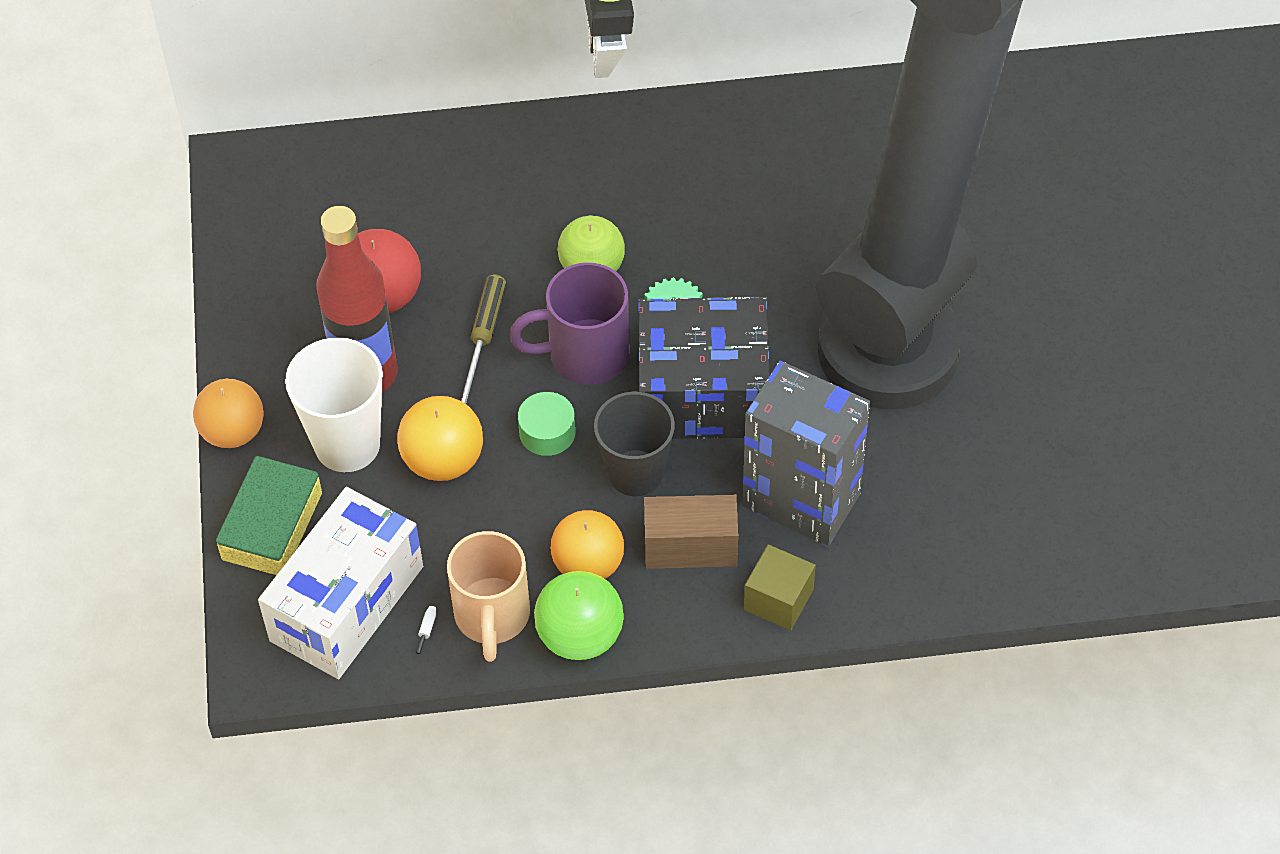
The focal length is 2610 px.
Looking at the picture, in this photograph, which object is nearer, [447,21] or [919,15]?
[919,15]

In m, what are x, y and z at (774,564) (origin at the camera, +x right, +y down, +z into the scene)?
(0.117, 0.120, 2.278)

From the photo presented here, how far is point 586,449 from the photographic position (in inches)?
94.52

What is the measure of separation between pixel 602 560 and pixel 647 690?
3.097 feet

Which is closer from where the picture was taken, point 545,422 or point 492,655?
point 492,655

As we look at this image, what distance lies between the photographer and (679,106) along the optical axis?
262.2 cm

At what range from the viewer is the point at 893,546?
7.676 feet

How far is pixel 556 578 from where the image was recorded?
2.259m

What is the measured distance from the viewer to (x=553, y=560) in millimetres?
2305

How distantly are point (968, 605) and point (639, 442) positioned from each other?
0.334 meters

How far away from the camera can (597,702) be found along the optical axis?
10.482 feet

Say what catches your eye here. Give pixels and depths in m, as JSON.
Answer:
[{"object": "bottle", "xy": [354, 292], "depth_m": 2.310}, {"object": "mug", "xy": [582, 324], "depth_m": 2.473}]

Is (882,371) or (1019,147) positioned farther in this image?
(1019,147)

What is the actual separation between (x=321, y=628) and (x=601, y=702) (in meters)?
1.018

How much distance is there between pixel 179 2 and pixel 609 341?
0.540 m

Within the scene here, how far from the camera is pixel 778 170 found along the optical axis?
2.576 m

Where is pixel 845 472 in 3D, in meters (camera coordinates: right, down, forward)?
(0.179, 0.040, 2.273)

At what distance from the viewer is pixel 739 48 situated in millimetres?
2656
